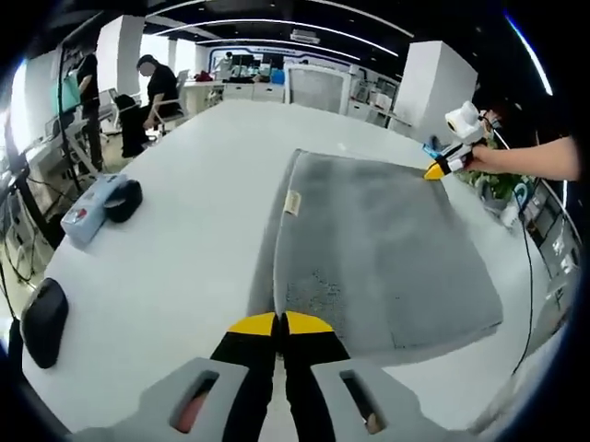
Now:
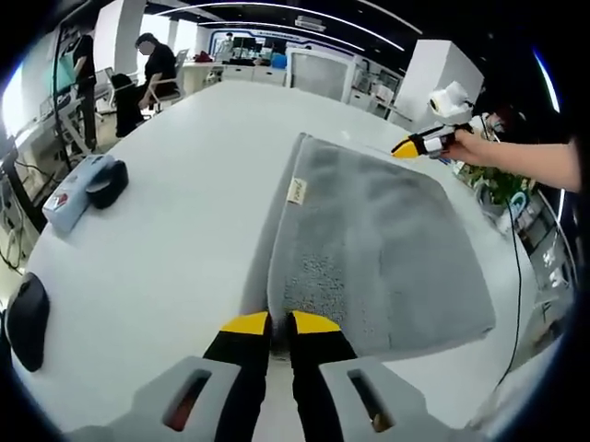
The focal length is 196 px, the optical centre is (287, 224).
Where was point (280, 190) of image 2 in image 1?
[278, 201]
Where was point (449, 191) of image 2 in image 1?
[450, 192]
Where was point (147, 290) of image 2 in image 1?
[161, 292]
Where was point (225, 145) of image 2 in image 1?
[228, 163]
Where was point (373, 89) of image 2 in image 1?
[372, 98]
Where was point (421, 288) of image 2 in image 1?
[418, 285]
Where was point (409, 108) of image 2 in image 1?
[407, 113]
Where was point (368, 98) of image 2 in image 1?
[367, 107]
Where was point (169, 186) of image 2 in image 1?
[179, 202]
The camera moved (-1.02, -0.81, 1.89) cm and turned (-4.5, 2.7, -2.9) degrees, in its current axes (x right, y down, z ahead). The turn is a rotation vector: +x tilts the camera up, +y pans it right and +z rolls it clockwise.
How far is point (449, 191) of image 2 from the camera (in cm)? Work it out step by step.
Same point in image 1: (450, 192)
Lens distortion: too large to triangulate
Depth ≈ 41.6 cm
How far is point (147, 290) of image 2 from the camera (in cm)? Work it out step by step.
Same point in image 1: (161, 292)
Lens distortion: too large to triangulate
Depth ≈ 11.2 cm
